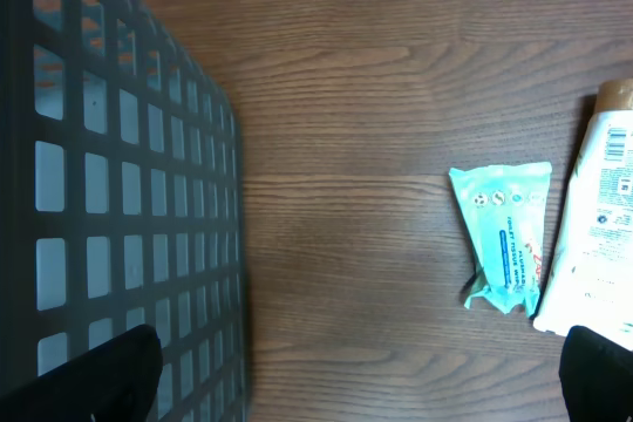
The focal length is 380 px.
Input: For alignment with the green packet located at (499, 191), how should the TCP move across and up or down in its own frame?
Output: Right: 4.8 inches, down: 2.0 inches.
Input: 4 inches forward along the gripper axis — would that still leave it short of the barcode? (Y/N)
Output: Y.
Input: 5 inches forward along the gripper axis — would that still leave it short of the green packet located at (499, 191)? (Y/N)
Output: Y.
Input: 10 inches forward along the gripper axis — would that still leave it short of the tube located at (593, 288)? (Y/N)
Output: N.
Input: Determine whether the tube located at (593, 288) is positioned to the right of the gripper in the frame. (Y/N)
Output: Y.
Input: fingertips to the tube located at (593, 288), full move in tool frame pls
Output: Right: 7.6 inches, down: 4.6 inches, forward: 6.9 inches.
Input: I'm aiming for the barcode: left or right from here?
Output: Right.
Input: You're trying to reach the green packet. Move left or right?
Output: Right.
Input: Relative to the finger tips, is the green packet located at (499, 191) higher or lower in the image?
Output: Higher.
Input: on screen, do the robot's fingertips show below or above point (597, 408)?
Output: Above.
